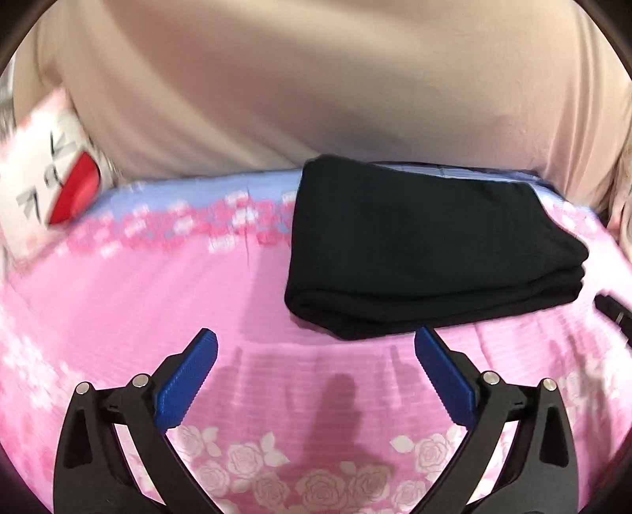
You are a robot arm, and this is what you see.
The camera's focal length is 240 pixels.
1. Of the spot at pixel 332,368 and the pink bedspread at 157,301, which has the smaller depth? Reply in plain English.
That's the spot at pixel 332,368.
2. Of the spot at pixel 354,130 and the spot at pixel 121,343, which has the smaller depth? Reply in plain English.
That's the spot at pixel 121,343.
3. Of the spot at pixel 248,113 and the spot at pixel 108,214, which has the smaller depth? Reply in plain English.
That's the spot at pixel 248,113.
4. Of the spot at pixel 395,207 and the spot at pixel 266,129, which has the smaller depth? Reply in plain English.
That's the spot at pixel 395,207.
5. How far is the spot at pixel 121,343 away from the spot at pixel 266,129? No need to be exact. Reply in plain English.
About 328 millimeters apart.
